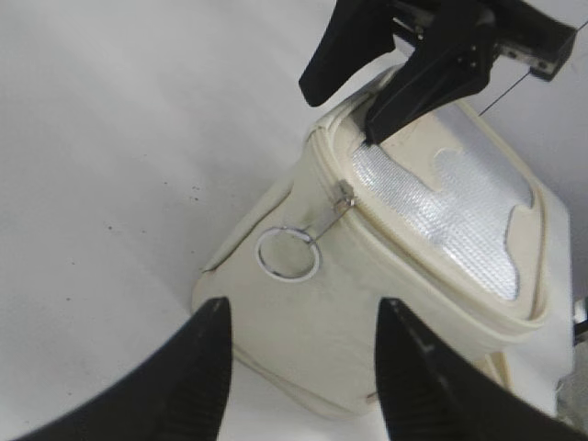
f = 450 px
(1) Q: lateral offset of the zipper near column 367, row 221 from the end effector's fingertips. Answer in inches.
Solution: The left/right displacement of the zipper near column 367, row 221 relative to the tool tip is 1.1 in right.
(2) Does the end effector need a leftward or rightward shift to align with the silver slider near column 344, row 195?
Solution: Horizontally, the silver slider near column 344, row 195 is offset from the gripper to the right.
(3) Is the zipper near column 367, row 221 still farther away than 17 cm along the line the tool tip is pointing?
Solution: no
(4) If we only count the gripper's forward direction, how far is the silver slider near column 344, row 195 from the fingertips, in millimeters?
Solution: Ignoring sideways offset, the silver slider near column 344, row 195 is ahead of the fingertips along the gripper's axis by 78 mm.
